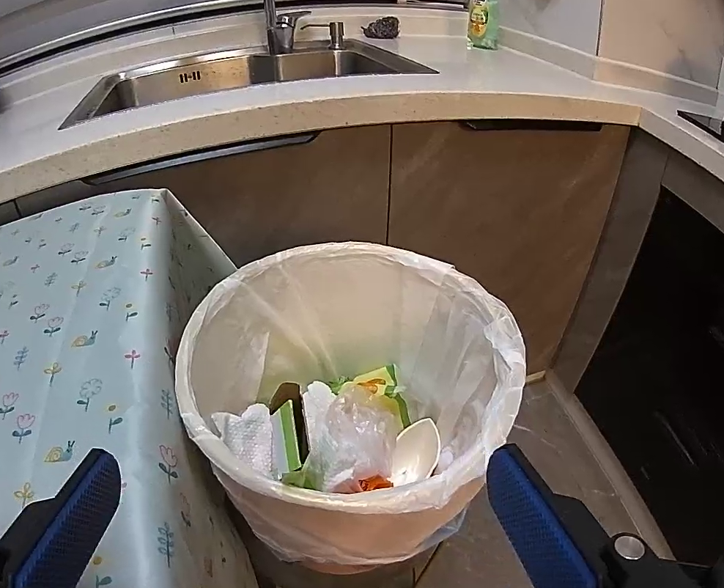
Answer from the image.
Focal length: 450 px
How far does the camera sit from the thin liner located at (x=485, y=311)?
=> Roughly 0.352 m.
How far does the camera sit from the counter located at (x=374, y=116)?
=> Roughly 0.548 m.
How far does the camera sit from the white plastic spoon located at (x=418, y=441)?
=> Roughly 0.423 m.
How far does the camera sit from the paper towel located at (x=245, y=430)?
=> Roughly 0.348 m.
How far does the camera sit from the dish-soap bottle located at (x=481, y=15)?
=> Roughly 0.877 m.
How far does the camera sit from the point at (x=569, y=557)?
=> Roughly 0.067 m.
